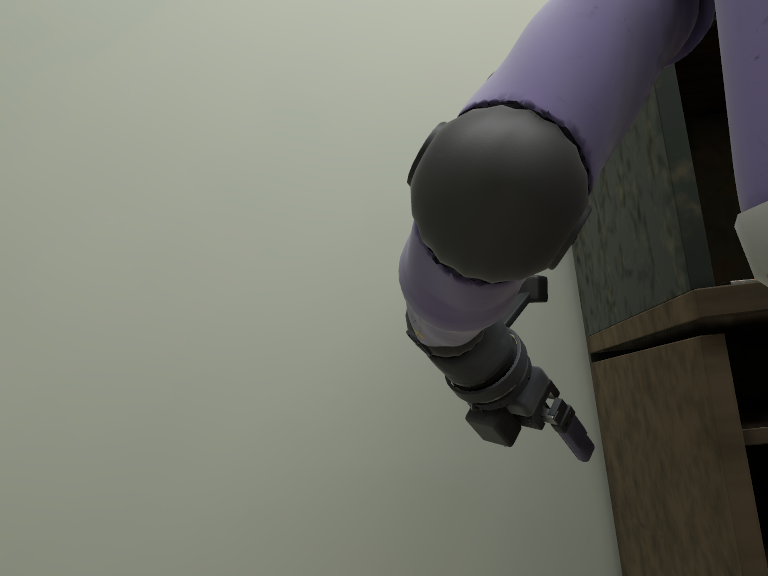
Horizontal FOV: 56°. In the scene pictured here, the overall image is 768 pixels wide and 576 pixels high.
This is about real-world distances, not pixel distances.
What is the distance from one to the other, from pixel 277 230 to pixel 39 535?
0.53 meters

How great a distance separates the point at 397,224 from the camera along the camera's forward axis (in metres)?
1.01

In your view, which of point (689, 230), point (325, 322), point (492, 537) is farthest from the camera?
point (325, 322)

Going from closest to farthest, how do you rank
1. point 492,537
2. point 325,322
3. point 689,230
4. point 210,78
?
point 689,230 → point 492,537 → point 325,322 → point 210,78

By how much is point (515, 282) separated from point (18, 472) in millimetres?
905

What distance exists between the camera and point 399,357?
0.98 m

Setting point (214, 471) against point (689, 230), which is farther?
point (214, 471)

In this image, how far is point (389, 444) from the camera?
969 mm

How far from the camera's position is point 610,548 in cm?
92.3

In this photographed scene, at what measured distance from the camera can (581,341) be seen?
37.99 inches

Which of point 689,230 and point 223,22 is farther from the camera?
point 223,22

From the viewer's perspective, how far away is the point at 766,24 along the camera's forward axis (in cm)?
30.3

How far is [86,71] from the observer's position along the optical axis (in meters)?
1.09

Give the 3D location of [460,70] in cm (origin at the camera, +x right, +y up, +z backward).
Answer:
(11.0, 31.2, -103.8)

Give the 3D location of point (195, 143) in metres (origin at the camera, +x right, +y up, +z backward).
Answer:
(-0.276, 0.212, -1.060)

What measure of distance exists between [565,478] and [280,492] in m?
0.38

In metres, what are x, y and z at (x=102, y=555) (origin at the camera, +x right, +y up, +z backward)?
(-0.383, -0.364, -0.983)

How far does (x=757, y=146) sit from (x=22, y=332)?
101.2cm

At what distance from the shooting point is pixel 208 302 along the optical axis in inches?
40.23

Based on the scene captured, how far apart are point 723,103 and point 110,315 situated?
882mm

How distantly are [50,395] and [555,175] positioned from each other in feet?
3.02

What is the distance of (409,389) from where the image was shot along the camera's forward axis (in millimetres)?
977
